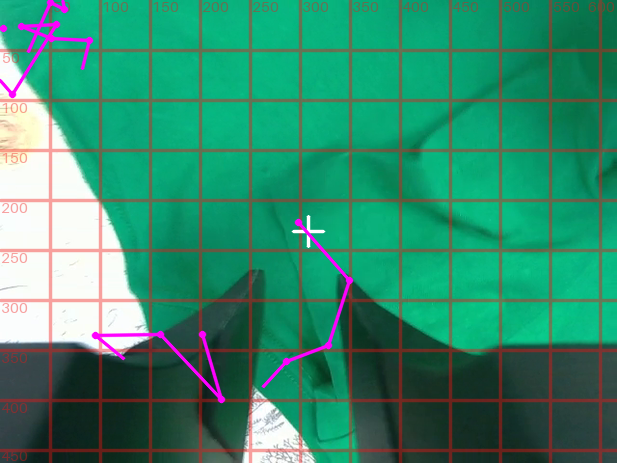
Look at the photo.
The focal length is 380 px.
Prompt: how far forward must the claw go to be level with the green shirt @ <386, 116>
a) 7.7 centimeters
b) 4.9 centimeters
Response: a) 7.7 centimeters

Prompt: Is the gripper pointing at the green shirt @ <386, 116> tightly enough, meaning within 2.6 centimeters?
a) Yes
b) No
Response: b) No

